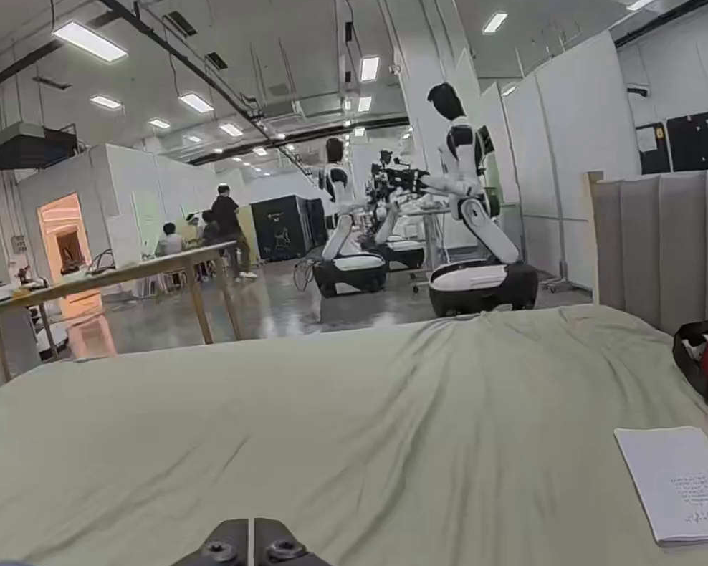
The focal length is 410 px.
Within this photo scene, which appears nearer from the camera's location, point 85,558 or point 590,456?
point 85,558

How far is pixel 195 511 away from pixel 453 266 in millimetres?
2534

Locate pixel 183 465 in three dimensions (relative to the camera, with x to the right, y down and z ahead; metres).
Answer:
(-0.244, 0.266, 0.515)

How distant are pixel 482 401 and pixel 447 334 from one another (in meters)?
0.382

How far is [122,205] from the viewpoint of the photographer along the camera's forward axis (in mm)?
6507

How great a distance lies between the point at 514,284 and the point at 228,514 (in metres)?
2.374

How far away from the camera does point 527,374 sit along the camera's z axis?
2.346 feet

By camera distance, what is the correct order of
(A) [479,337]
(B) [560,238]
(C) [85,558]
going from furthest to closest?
(B) [560,238]
(A) [479,337]
(C) [85,558]

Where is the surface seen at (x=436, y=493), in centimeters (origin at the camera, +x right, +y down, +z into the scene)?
(10.4, 23.2, 41.9)

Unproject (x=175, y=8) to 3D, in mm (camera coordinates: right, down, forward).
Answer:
(-2682, -4947, 5673)

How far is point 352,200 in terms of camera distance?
3925mm

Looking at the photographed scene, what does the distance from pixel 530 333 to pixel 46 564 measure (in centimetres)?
102.2

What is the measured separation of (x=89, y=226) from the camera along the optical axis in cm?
652.5

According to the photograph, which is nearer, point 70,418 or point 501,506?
point 501,506

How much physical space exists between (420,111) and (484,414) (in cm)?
594.3

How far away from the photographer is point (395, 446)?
532mm

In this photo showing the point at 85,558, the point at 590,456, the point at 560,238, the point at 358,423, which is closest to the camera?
the point at 85,558

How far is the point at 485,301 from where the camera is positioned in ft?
8.192

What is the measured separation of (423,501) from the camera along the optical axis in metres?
0.410

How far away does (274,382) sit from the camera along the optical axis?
0.830 meters

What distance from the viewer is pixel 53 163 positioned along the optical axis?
20.531 feet

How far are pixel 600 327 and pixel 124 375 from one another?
4.200ft

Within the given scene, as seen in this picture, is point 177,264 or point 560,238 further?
point 560,238
